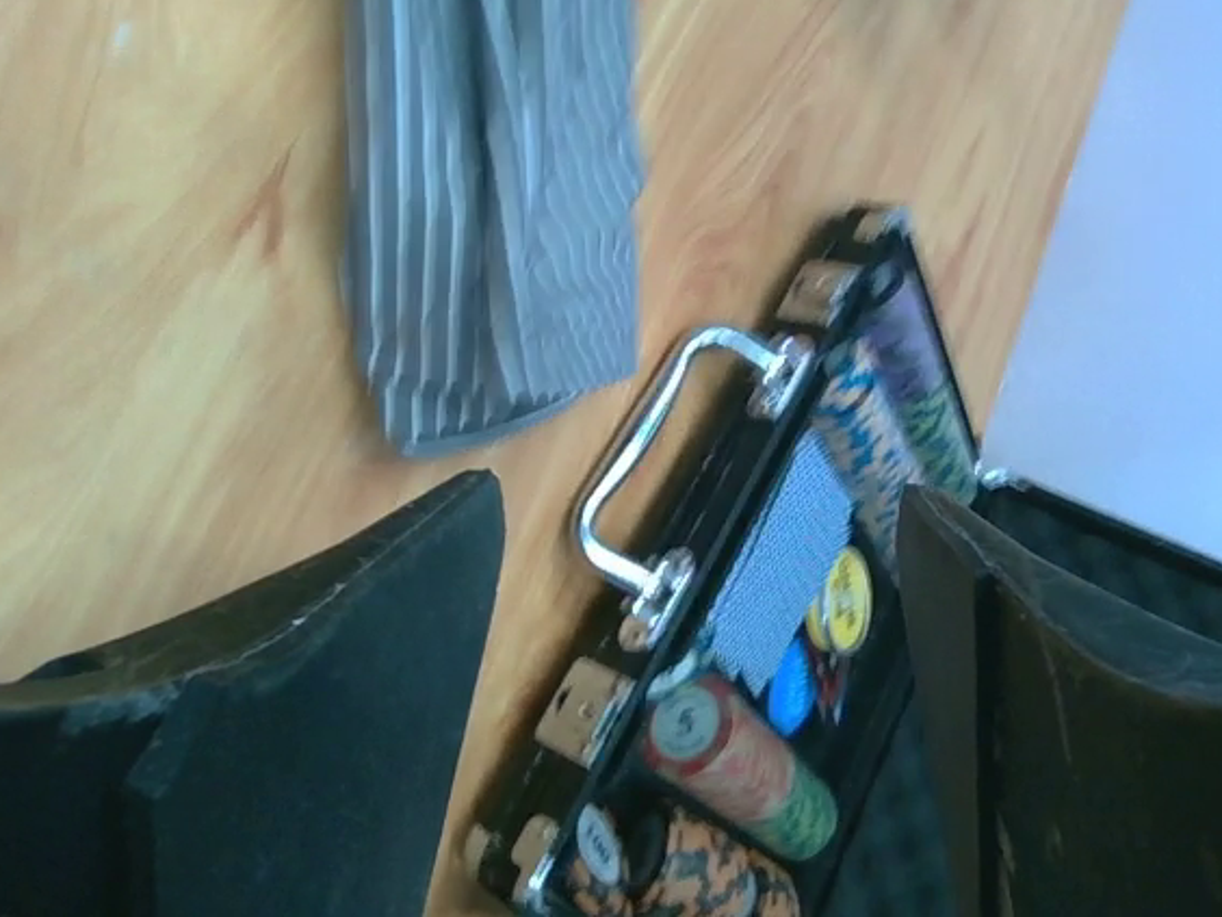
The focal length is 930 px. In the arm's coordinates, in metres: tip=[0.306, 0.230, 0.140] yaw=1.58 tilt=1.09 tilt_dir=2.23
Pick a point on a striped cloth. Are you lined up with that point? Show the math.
Striped cloth: pixel (490, 282)
Spot straight below the gripper: (254, 379)
Gap right in the image ≈ 0.049 m
Gap up in the image ≈ 0.018 m
Image right, in the arm's axes = (cos(yaw), sin(yaw)) = (cos(1.58), sin(1.58)) = (-0.009, 1.000)
Image up, in the arm's axes = (-sin(yaw), cos(yaw)) = (-1.000, -0.009)
Move = gap right × image right + gap up × image up = 0.049 × (-0.009, 1.000) + 0.018 × (-1.000, -0.009) = (-0.018, 0.049) m
Goal = tip + move = (0.306, 0.230) + (-0.018, 0.049) = (0.288, 0.279) m
Distance to move = √((-0.018)² + 0.049²) = 0.052 m
Lined up (within 0.02 m)? 0.052 ≥ 0.02, so no
